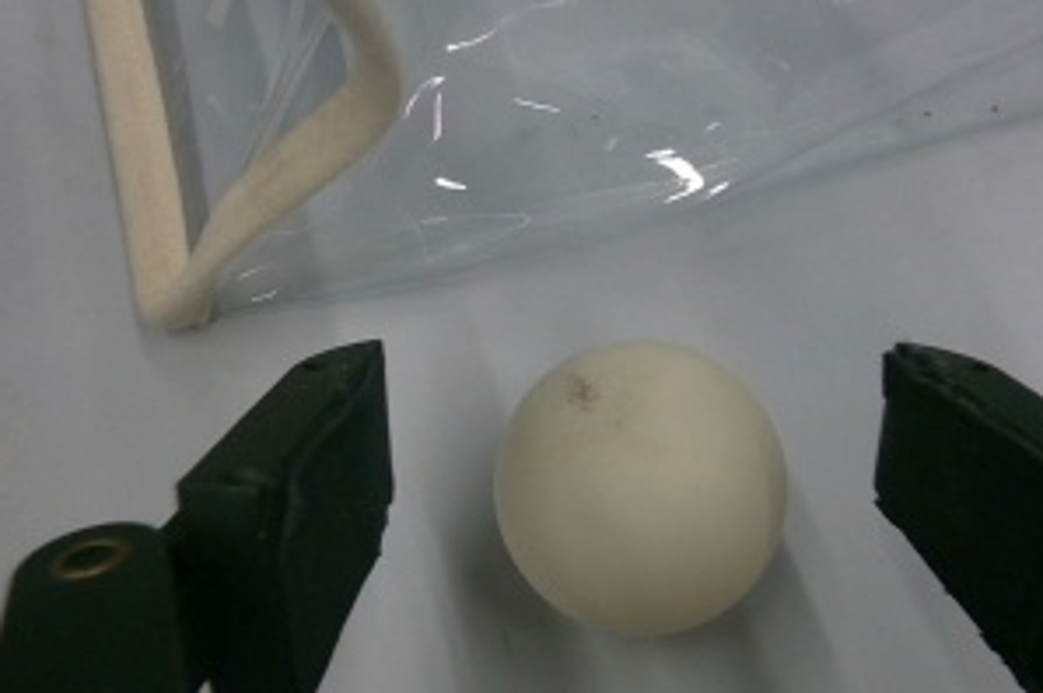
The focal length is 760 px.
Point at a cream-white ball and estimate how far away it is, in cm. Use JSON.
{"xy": [638, 484], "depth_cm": 8.8}
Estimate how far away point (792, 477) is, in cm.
12.7
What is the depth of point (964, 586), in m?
0.080
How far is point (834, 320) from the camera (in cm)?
14.0
